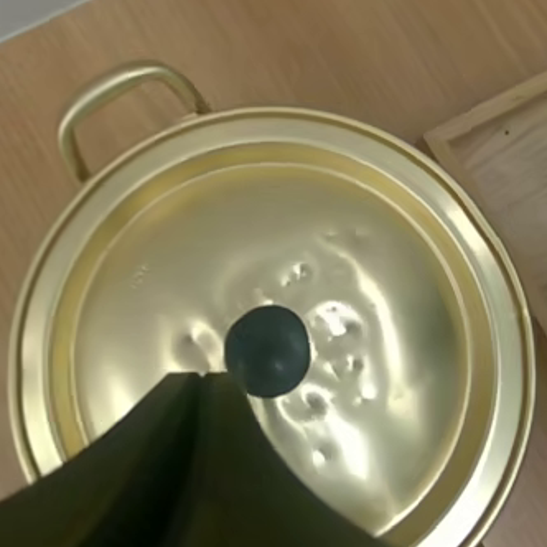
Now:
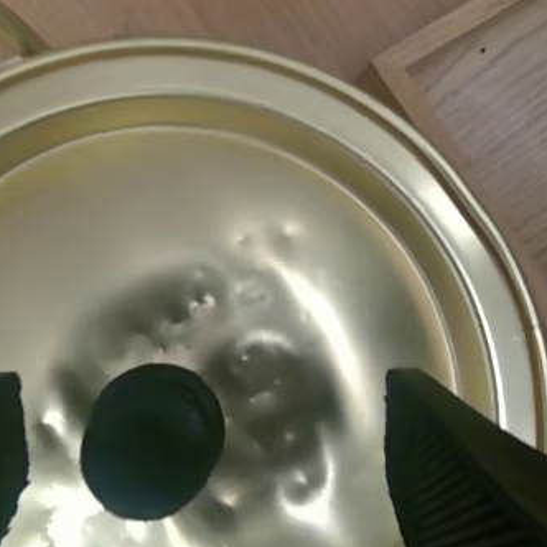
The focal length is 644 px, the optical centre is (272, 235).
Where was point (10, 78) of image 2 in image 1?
[189, 126]
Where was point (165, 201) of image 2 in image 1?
[280, 210]
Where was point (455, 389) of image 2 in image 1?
[469, 352]
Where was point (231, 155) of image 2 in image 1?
[325, 184]
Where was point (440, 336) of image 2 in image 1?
[459, 311]
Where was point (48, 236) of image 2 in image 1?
[203, 227]
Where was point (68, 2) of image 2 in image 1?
[205, 84]
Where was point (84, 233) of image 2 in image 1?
[227, 226]
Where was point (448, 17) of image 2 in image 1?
[480, 106]
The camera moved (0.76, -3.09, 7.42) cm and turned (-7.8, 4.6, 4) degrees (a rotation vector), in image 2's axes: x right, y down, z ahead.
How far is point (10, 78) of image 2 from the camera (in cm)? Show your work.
Same point in image 1: (189, 126)
Lens distortion: small
Corrected for the turn = (189, 126) rotated by (7.8, -4.6, -4) degrees = (121, 39)
Disparity in x = 121 - 10 = 111 px
Pixels from centre = 121 - 272 = -151 px
Depth = (focal length · move right - pixels from centre · move ahead) / disparity = (644 · 0.76 - (-151) · 7.42) / 111 = (489.44 - (-1120.42)) / 111 = 1609.86 / 111 = 14.5 cm
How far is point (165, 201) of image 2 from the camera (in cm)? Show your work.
Same point in image 1: (280, 210)
Lens distortion: small
Corrected for the turn = (280, 210) rotated by (7.8, -4.6, -4) degrees = (223, 122)
Disparity in y = 122 - 201 = -79 px
Pixels from centre = 122 - 235 = -113 px
Depth = (focal length · move down - pixels from centre · move ahead) / disparity = (644 · (-3.09) - (-113) · 7.42) / (-79) = (-1989.96 - (-838.46)) / (-79) = -1151.5 / (-79) = 14.6 cm
